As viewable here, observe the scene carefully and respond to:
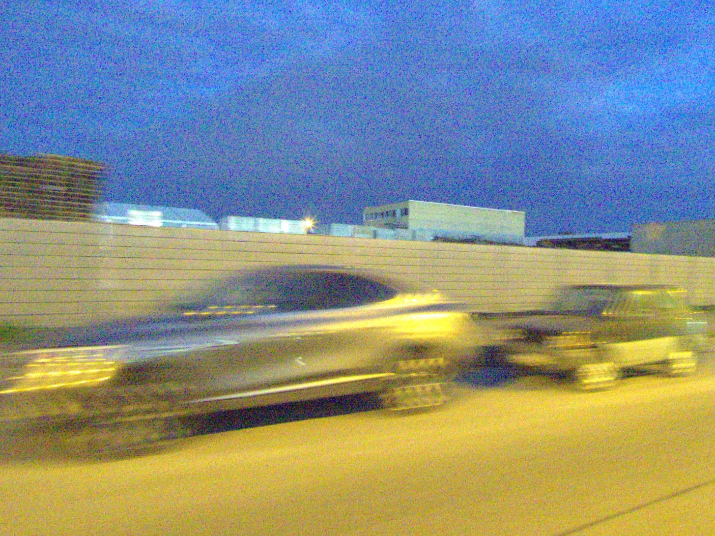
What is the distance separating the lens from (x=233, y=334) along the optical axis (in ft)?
14.6

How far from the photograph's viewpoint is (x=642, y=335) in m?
6.88

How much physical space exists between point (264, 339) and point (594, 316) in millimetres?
4493

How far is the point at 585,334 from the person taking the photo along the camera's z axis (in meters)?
6.29

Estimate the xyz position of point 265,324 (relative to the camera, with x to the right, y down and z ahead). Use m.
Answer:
(-0.82, 0.49, 4.60)

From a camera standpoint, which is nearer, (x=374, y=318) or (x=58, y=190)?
(x=374, y=318)

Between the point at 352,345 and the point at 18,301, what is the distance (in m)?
7.24

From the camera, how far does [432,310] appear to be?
5500mm

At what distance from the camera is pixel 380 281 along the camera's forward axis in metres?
5.25

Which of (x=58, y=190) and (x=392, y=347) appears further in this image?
(x=58, y=190)

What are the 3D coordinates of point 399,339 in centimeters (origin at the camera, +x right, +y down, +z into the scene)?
(45, 73, 526)

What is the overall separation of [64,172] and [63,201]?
840 millimetres

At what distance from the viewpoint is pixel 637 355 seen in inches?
271

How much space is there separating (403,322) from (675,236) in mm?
45025

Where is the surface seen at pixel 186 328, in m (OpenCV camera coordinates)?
(-1.41, 0.48, 4.27)

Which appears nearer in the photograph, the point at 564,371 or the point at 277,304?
the point at 277,304

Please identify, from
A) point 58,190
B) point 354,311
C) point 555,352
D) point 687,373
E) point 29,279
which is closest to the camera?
point 354,311

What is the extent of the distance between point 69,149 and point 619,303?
1589cm

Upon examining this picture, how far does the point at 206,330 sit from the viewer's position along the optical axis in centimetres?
438

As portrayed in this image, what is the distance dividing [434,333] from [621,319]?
124 inches

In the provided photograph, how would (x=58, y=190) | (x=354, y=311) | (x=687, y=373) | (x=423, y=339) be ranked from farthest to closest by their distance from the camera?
1. (x=58, y=190)
2. (x=687, y=373)
3. (x=423, y=339)
4. (x=354, y=311)

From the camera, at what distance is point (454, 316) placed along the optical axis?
5.73 meters

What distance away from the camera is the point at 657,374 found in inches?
287
